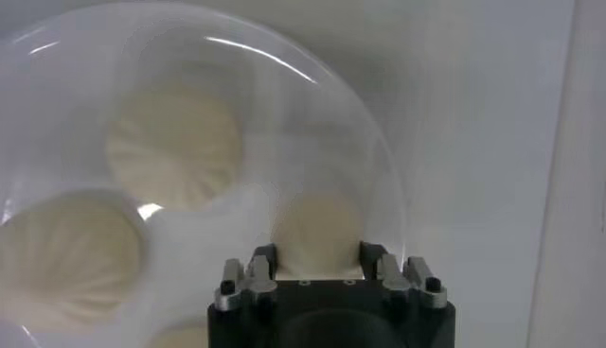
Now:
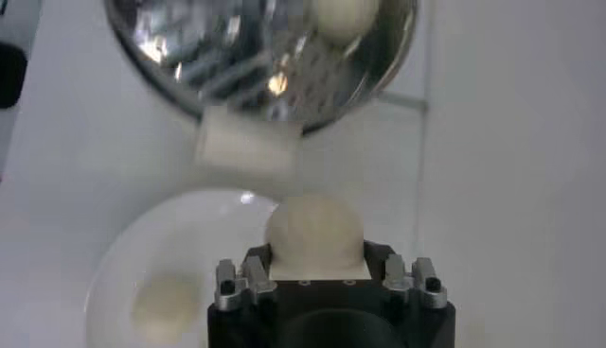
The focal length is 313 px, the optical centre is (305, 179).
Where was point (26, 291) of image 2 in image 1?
out of view
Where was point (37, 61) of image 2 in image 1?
out of view
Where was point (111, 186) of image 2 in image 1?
out of view
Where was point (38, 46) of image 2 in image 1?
out of view
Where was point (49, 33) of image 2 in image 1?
out of view
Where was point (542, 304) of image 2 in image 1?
out of view
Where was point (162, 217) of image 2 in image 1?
[35, 63]
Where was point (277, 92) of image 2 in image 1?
out of view
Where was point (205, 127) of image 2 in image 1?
out of view
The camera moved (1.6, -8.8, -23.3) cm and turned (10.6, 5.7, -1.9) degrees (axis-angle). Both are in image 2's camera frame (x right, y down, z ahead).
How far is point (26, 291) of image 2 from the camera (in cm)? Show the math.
In image 1: out of view, so can't triangulate
Estimated depth ≈ 36.6 cm
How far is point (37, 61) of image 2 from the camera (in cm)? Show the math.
In image 1: out of view, so can't triangulate
Estimated depth ≈ 38.8 cm
